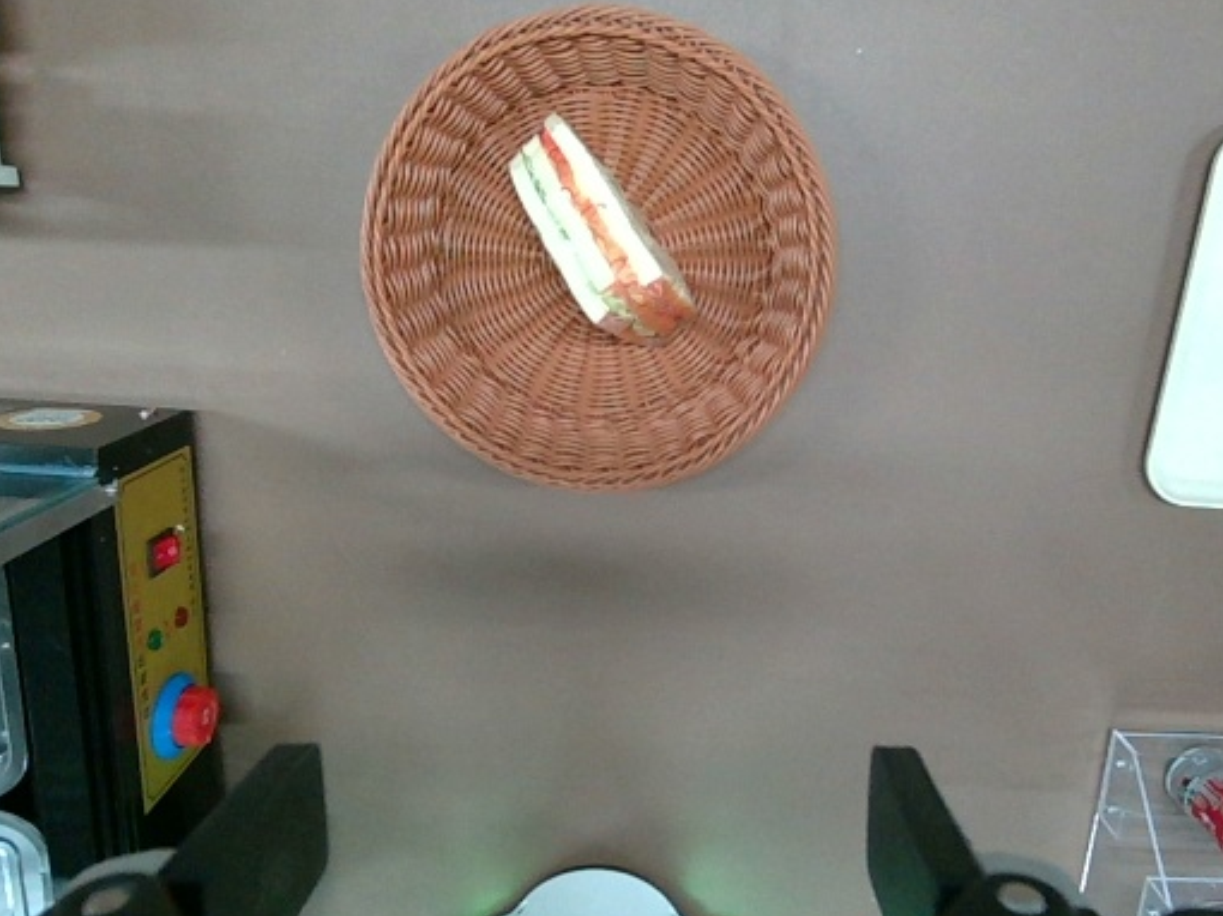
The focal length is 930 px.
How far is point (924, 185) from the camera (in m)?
0.62
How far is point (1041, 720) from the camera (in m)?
0.72
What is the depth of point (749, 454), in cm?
66.5
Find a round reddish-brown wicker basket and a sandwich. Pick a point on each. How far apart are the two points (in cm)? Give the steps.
Round reddish-brown wicker basket: at (452, 332), depth ~ 62.4 cm
Sandwich: at (598, 236), depth ~ 52.3 cm
Offset across the image ~ 11.3 cm
Depth offset = 62.4 - 52.3 = 10.1 cm
Straight-line distance = sqrt(offset across the image**2 + depth offset**2) = sqrt(11.3**2 + 10.1**2) = 15.2 cm
